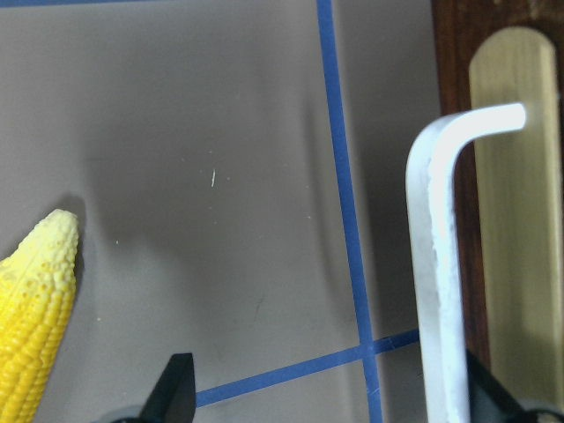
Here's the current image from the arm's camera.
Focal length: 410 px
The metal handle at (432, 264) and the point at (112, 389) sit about 20 cm from each other.
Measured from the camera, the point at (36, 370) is 19 cm away.
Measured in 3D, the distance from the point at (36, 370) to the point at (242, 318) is 11 cm.
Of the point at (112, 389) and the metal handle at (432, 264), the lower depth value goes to the metal handle at (432, 264).
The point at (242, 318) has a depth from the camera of 26 cm.
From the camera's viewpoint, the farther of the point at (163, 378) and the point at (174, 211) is the point at (174, 211).
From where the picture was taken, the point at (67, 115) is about 22 cm away.
